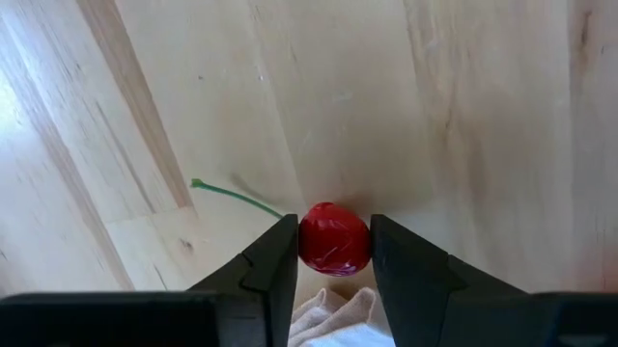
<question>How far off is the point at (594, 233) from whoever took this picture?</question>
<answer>roughly 110 mm</answer>
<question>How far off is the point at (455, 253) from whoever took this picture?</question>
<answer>roughly 118 mm</answer>
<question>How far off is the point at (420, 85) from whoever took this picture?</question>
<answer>roughly 103 mm</answer>
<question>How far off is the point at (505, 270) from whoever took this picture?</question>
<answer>roughly 118 mm</answer>
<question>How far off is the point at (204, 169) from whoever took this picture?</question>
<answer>roughly 121 mm</answer>
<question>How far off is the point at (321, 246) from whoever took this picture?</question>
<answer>roughly 101 mm</answer>
